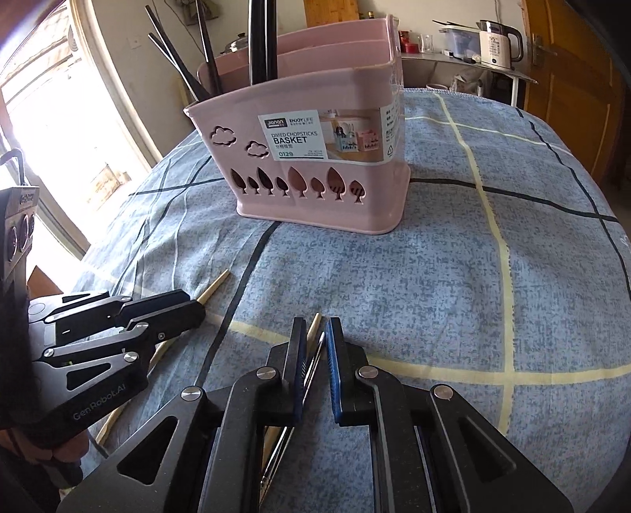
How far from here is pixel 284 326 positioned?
0.14m

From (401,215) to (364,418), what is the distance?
0.455 ft

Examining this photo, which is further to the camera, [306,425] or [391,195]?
[391,195]

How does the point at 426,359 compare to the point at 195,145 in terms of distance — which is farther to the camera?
the point at 195,145

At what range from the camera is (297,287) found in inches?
5.86

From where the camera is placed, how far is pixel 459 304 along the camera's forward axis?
0.12 meters

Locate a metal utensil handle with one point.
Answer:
(311,367)

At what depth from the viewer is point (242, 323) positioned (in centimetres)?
14.2

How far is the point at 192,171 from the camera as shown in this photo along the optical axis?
30.0 cm

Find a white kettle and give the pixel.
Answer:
[499, 45]

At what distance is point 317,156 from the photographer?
5.25 inches

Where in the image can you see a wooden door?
[568,79]

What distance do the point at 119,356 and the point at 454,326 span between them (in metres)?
0.17

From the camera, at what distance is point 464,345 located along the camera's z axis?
0.10 m

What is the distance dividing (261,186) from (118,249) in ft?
0.75

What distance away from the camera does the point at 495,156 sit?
18.6 cm

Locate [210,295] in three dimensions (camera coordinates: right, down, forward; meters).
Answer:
(-0.073, 0.021, 0.159)

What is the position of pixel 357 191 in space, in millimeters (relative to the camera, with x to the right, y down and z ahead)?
(28, -46, 147)

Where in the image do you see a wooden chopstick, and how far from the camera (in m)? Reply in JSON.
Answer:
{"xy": [313, 327], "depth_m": 0.127}

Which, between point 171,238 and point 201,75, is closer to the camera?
point 201,75

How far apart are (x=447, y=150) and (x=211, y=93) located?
22.7 centimetres
